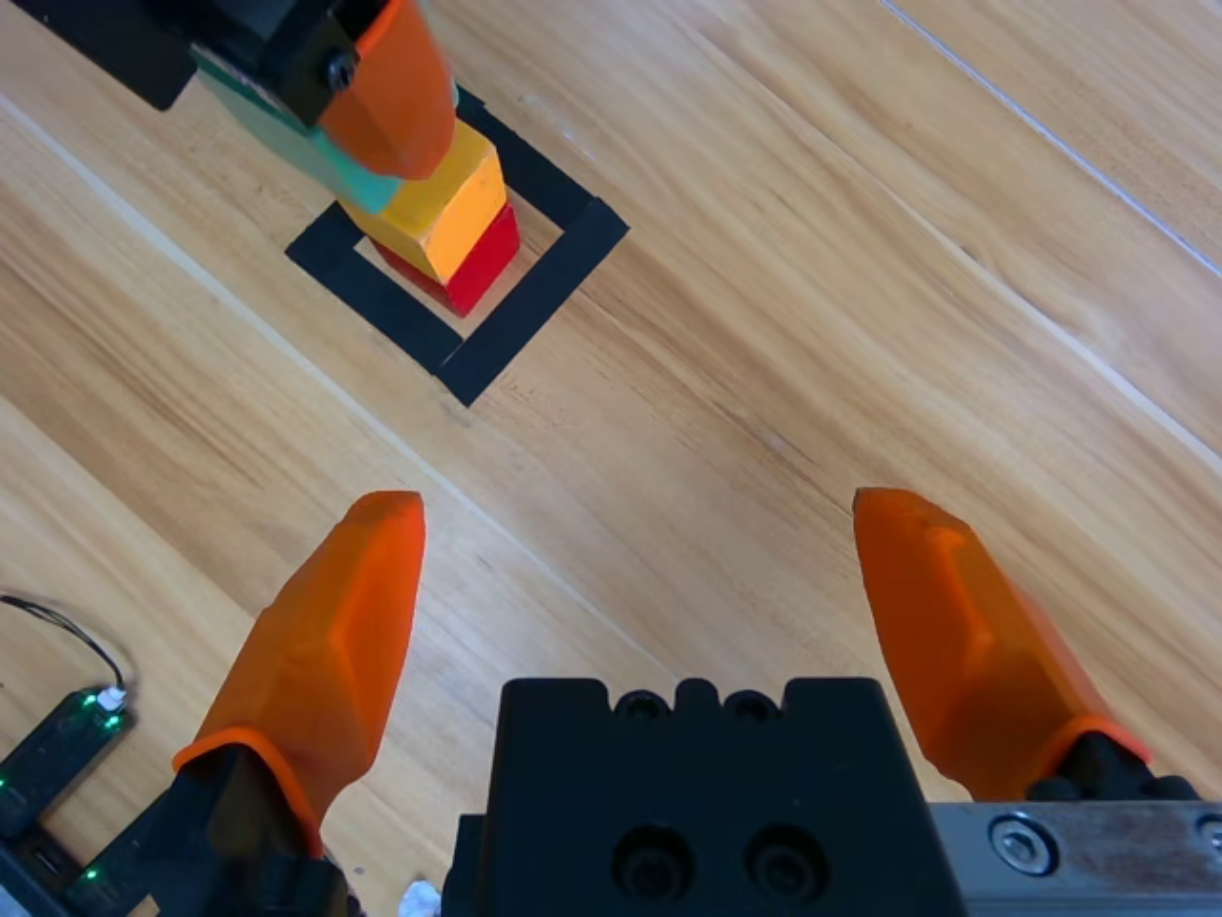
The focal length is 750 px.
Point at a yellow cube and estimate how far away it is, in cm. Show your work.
Position in the image: (434, 220)
Endpoints: (389, 249), (477, 133)
Size in the image = √((477 − 389)² + (249 − 133)²) = 146 px
Actual size ≈ 4.9 cm
Distance from the camera = focal length × actual size ÷ size in the image = 750 × 4.9 ÷ 146 = 25.2 cm
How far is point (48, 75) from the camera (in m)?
0.31
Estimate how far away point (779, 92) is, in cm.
32.4
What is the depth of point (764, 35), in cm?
32.6
